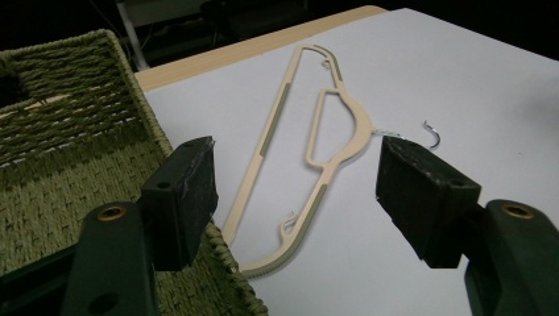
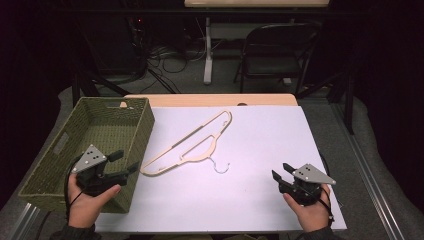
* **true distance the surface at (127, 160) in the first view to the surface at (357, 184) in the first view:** 25 cm.
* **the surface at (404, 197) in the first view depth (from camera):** 9 cm.
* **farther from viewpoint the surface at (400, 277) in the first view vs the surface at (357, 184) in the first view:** The surface at (357, 184) in the first view.
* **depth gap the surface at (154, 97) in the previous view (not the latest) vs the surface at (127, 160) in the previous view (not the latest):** 9 cm.
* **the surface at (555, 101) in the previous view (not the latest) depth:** 40 cm.
